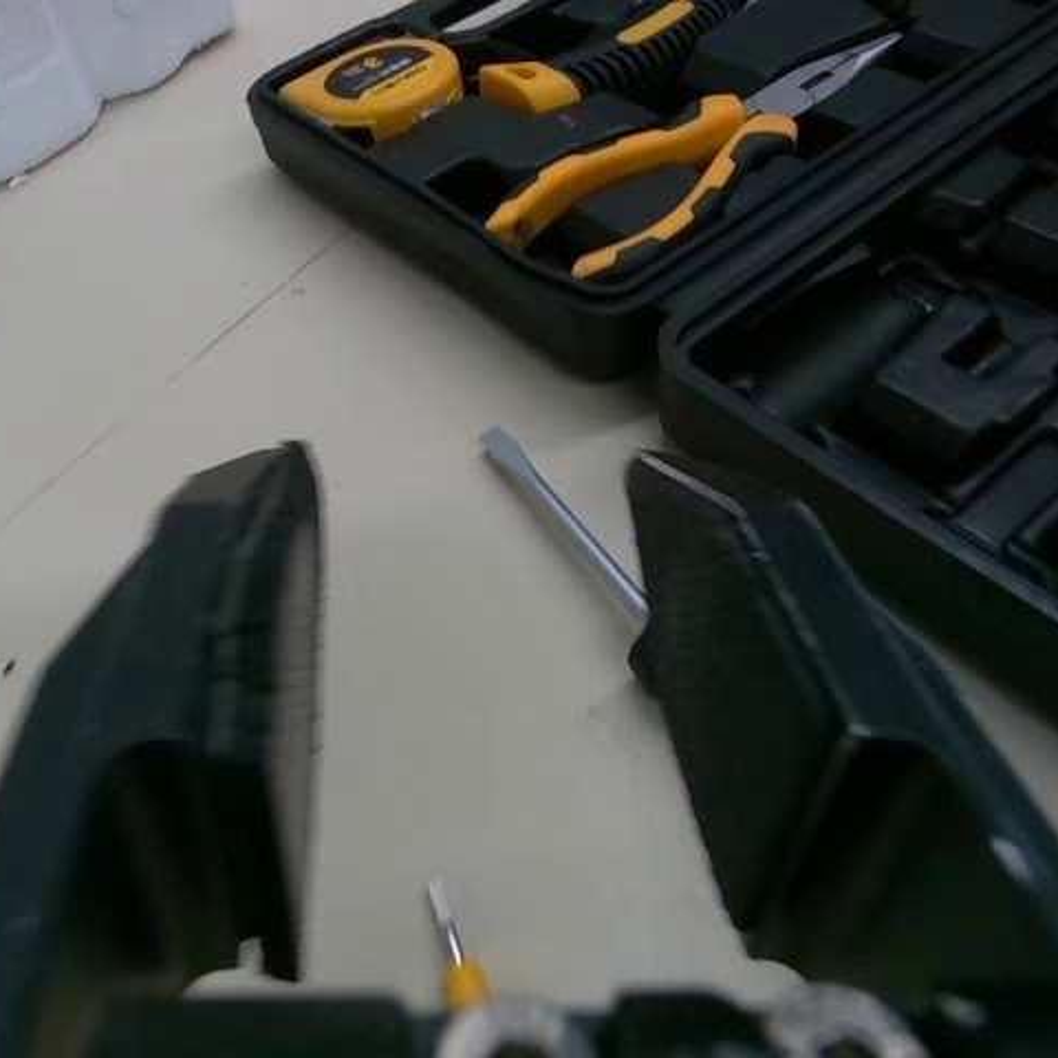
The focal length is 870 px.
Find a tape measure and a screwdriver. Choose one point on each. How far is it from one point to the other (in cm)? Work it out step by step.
Tape measure: pixel (382, 87), depth ~ 28.8 cm
Screwdriver: pixel (466, 981), depth ~ 14.9 cm
Difference across the image ~ 22.7 cm
Depth difference = 28.8 - 14.9 = 13.9 cm
Straight-line distance = sqrt(difference across the image**2 + depth difference**2) = sqrt(22.7**2 + 13.9**2) = 26.6 cm
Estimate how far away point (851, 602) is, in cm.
6.5
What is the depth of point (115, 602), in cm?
6.5
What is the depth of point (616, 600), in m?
0.20
